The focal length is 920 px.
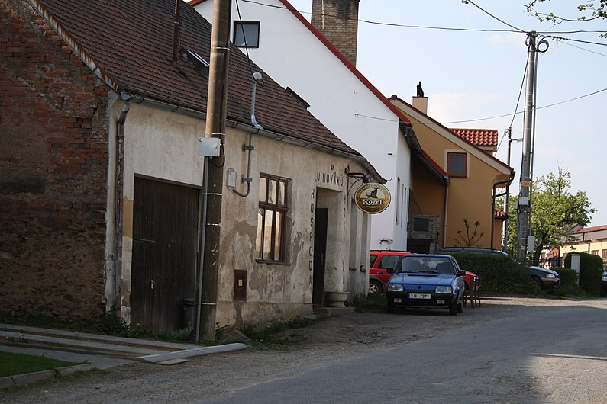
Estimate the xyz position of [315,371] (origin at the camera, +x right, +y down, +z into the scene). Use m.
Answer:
(0.16, 2.16, 11.71)

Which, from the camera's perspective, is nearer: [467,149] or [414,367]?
[414,367]

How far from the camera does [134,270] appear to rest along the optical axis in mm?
15188

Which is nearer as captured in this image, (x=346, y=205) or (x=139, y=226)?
(x=139, y=226)

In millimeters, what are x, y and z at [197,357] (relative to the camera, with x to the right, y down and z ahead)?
(-1495, 2189, 12984)

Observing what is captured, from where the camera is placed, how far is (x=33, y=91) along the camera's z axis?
14.8 metres

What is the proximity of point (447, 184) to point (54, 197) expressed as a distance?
3125 centimetres

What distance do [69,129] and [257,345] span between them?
4.64 metres

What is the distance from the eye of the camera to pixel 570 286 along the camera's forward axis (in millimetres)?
37869

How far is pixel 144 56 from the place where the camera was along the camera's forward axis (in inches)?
672

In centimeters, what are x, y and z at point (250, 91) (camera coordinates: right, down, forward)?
(-120, -252, 2094)

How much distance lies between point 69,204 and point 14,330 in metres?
2.22

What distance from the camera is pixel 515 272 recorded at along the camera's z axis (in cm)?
3237

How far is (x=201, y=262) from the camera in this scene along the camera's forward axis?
1445cm

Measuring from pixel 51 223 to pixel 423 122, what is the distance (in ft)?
100

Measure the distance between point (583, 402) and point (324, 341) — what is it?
286 inches

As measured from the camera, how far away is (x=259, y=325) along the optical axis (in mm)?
18421

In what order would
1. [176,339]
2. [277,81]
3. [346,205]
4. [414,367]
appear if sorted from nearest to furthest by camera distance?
[414,367], [176,339], [346,205], [277,81]

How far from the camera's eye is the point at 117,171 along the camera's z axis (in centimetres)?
1453

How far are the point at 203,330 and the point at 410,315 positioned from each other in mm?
9052

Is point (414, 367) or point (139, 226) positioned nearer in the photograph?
point (414, 367)

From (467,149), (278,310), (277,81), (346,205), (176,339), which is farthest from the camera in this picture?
(467,149)

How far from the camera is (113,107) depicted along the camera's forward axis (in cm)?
1444
